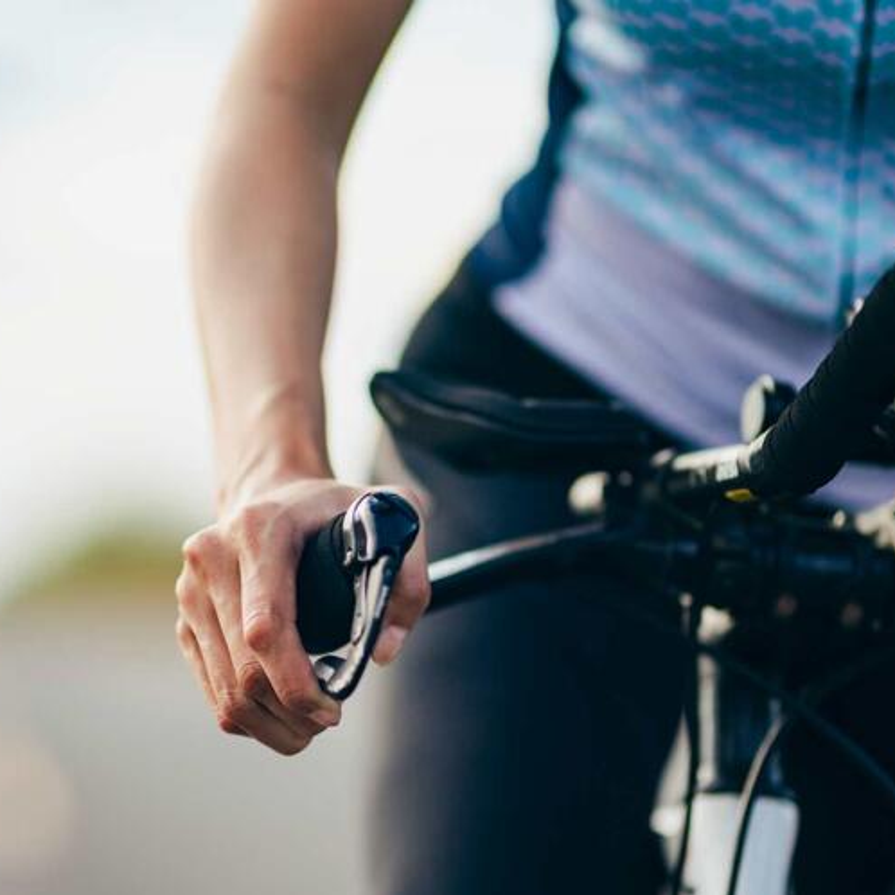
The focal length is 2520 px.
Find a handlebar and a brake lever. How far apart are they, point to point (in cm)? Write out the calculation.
Handlebar: pixel (734, 475), depth ≈ 113.1 cm
Brake lever: pixel (353, 586), depth ≈ 112.0 cm
Offset in the image plane ≈ 17.8 cm
Depth offset = 113.1 - 112.0 = 1.1 cm
Straight-line distance = √(offset in the image plane² + depth offset²) = √(17.8² + 1.1²) = 17.8 cm
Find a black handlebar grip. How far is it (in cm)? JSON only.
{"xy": [850, 389], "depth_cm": 101.0}
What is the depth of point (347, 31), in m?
1.51
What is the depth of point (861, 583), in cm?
125.3
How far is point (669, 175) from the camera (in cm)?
153.7
